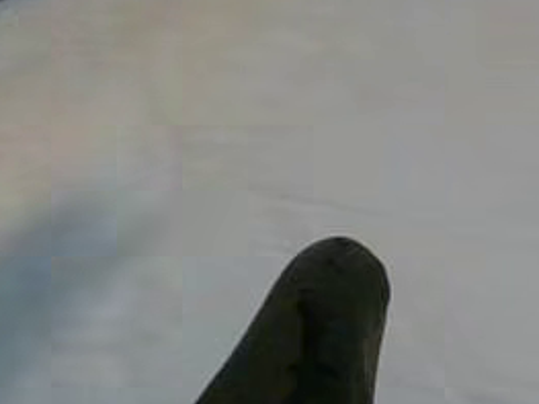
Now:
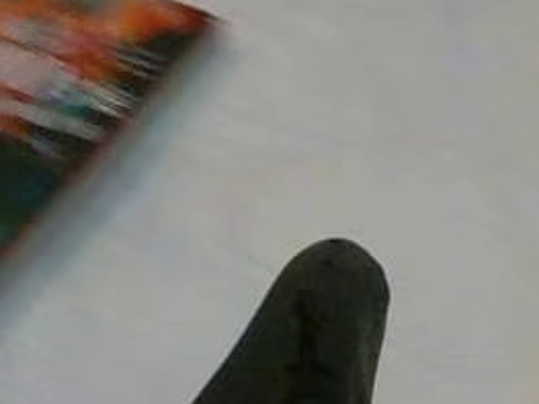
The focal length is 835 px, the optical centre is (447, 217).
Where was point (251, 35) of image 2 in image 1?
[231, 61]
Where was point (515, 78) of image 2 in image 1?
[450, 42]
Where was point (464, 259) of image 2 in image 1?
[436, 167]
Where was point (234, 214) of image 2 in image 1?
[248, 181]
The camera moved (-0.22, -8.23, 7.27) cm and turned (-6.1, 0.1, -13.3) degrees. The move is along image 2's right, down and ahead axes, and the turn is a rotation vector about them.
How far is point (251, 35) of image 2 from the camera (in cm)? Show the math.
Same point in image 1: (231, 61)
Lens distortion: small
With the camera's turn undone = (231, 61) rotated by (6.1, -0.1, 13.3) degrees = (277, -80)
Disparity in y = -80 - 35 = -115 px
Pixels from centre = -80 - 217 = -297 px
Depth = (focal length * move down - pixels from centre * move ahead) / disparity = (835 * (-8.23) - (-297) * 7.27) / (-115) = (-6872.05 - (-2159.19)) / (-115) = -4712.86 / (-115) = 41.0 cm
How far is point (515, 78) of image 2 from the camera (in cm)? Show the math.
Same point in image 1: (450, 42)
Lens distortion: small
With the camera's turn undone = (450, 42) rotated by (6.1, -0.1, 13.3) degrees = (500, -47)
Disparity in y = -47 - 78 = -125 px
Pixels from centre = -47 - 217 = -264 px
Depth = (focal length * move down - pixels from centre * move ahead) / disparity = (835 * (-8.23) - (-264) * 7.27) / (-125) = (-6872.05 - (-1919.28)) / (-125) = -4952.77 / (-125) = 39.6 cm
